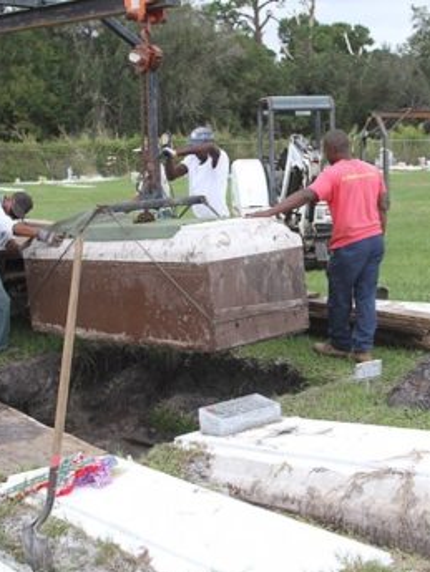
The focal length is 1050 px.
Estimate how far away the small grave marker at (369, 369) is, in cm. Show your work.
Edges: (353, 371), (382, 368)
Physical size parallel to the image plane ≈ 20.9 cm
Size in the image = √((382 − 353)² + (371 − 368)²) = 29 px
Depth = focal length × physical size / size in the image = 1050 × 20.9 / 29 = 756.7 cm
